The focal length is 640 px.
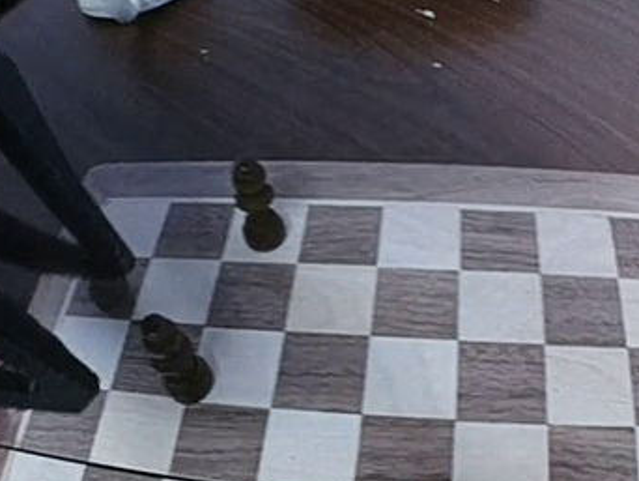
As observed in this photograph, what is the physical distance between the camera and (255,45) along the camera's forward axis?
37.9cm

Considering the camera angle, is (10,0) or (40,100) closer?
(10,0)

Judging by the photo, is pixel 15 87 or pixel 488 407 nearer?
pixel 15 87

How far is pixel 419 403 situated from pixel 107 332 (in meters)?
0.121

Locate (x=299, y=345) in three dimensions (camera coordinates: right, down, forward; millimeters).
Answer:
(-7, 36, 220)

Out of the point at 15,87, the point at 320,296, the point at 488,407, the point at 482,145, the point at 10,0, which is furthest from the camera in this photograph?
the point at 482,145

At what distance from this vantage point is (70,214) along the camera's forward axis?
17.6cm

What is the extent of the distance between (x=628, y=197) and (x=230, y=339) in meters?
0.170

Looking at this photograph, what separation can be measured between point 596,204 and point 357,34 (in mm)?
193

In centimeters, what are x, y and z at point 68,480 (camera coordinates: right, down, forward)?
(-8.8, 8.2, 19.7)

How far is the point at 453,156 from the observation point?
0.986 feet

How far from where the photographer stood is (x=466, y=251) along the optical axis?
0.772ft

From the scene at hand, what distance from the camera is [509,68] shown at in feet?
1.107

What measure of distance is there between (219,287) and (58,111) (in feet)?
0.675

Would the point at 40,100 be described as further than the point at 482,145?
Yes

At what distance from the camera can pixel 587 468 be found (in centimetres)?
17.8

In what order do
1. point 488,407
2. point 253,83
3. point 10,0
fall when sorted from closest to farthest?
point 10,0
point 488,407
point 253,83

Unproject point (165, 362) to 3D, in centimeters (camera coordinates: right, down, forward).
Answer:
(-5.0, 3.9, 19.7)

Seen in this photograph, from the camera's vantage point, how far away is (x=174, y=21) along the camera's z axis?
41.2 centimetres

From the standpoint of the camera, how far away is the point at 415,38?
1.194ft

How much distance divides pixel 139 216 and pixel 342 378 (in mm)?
119

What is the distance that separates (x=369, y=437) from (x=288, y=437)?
2.6 cm

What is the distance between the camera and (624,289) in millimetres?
216
